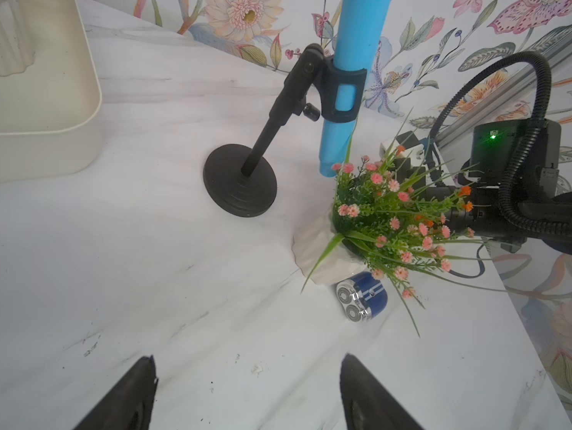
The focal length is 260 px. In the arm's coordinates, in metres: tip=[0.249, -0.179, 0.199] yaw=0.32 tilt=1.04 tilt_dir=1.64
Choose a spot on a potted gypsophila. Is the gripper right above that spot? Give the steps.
Potted gypsophila: pixel (392, 229)
Going straight down, the gripper lands at: (170, 379)
Error right in the picture ≈ 0.170 m
Error up in the picture ≈ 0.115 m
Picture right, in the arm's axes = (cos(yaw), sin(yaw)) = (cos(0.32), sin(0.32)) = (0.949, 0.315)
Picture up, in the arm's axes = (-sin(yaw), cos(yaw)) = (-0.315, 0.949)
Move = error right × picture right + error up × picture up = 0.170 × (0.949, 0.315) + 0.115 × (-0.315, 0.949) = (0.125, 0.163) m
New position = tip + move = (0.249, -0.179) + (0.125, 0.163) = (0.374, -0.016) m
Length of the move = √(0.125² + 0.163²) = 0.205 m
Lined up (within 0.02 m)? 0.205 ≥ 0.02, so no
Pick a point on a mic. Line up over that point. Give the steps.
Mic: pixel (356, 37)
Going straight down, the gripper lands at: (170, 379)
Error right in the picture ≈ 0.077 m
Error up in the picture ≈ 0.215 m
Picture right, in the arm's axes = (cos(yaw), sin(yaw)) = (cos(0.32), sin(0.32)) = (0.949, 0.315)
Picture up, in the arm's axes = (-sin(yaw), cos(yaw)) = (-0.315, 0.949)
Move = error right × picture right + error up × picture up = 0.077 × (0.949, 0.315) + 0.215 × (-0.315, 0.949) = (0.005, 0.228) m
New position = tip + move = (0.249, -0.179) + (0.005, 0.228) = (0.254, 0.049) m
Length of the move = √(0.005² + 0.228²) = 0.228 m
Lined up before the move (within 0.02 m)? 0.228 ≥ 0.02, so no
